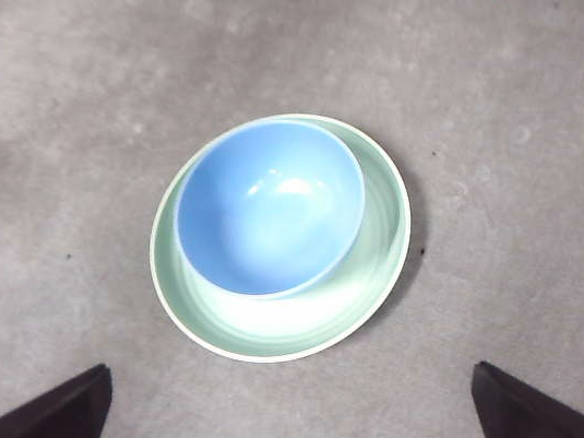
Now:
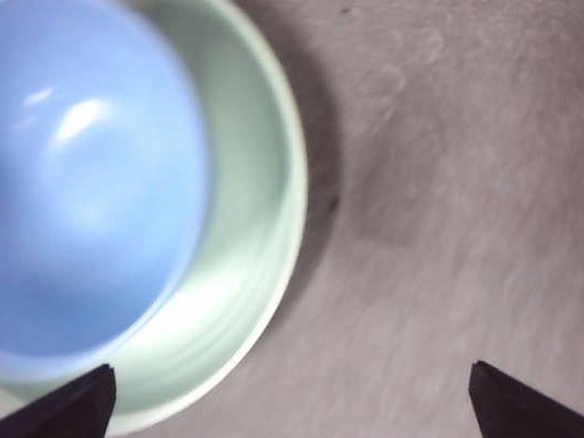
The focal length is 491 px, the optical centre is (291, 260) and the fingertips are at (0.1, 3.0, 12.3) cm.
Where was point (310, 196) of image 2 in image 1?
[410, 243]
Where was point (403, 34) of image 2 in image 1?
[467, 167]
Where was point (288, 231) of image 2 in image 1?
[397, 259]
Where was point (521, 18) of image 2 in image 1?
[534, 163]
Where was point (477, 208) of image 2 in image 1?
[512, 258]
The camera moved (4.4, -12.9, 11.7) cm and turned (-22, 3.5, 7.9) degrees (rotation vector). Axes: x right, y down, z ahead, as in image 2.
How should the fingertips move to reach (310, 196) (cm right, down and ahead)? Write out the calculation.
Same point in image 1: (410, 243)
Lens distortion: small
With the camera's turn undone = (410, 243) rotated by (22, -3.5, -7.9) degrees = (371, 27)
Shift in y = 27 - 196 = -169 px
Pixels from centre = 27 - 260 = -233 px
Depth = (focal length * move down - pixels from centre * move ahead) / shift = (491 * (-12.9) - (-233) * 11.7) / (-169) = (-6333.9 - (-2726.1)) / (-169) = -3607.8 / (-169) = 21.3 cm
Right of the camera = (x - centre x) * depth / focal length = (310 - 291) * 21.3 / 491 = 0.8 cm
Down from the camera = (y - centre y) * depth / focal length = (196 - 260) * 21.3 / 491 = -2.8 cm
From the fingertips = (right, down, depth) - fingertips = (0.8, -2.8, 21.3) - (0.1, 3.0, 12.3) = (0.7, -5.8, 9.0) cm
Between the fingers? no
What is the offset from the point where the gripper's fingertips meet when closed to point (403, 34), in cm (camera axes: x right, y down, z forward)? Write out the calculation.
Same point in image 1: (467, 167)
Lens distortion: small
With the camera's turn undone = (467, 167) rotated by (22, -3.5, -7.9) degrees = (430, -77)
Shift in y = -77 - 34 = -111 px
Pixels from centre = -77 - 260 = -337 px
Depth = (focal length * move down - pixels from centre * move ahead) / shift = (491 * (-12.9) - (-337) * 11.7) / (-111) = (-6333.9 - (-3942.9)) / (-111) = -2391 / (-111) = 21.5 cm
Right of the camera = (x - centre x) * depth / focal length = (403 - 291) * 21.5 / 491 = 4.9 cm
Down from the camera = (y - centre y) * depth / focal length = (34 - 260) * 21.5 / 491 = -9.9 cm
From the fingertips = (right, down, depth) - fingertips = (4.9, -9.9, 21.5) - (0.1, 3.0, 12.3) = (4.8, -12.9, 9.2) cm
Between the fingers? no
